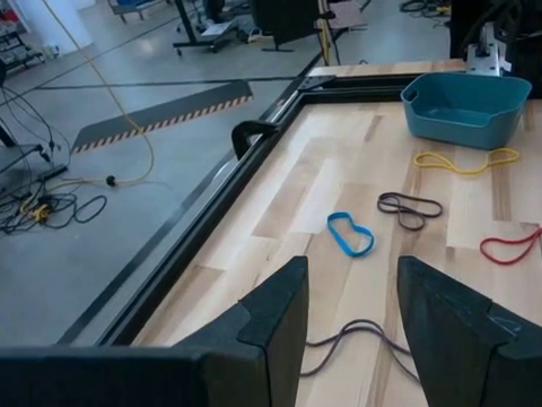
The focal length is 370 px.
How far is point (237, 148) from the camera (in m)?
0.598
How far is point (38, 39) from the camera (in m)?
4.906
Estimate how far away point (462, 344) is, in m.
0.067
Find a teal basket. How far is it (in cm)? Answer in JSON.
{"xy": [464, 107], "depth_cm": 55.2}
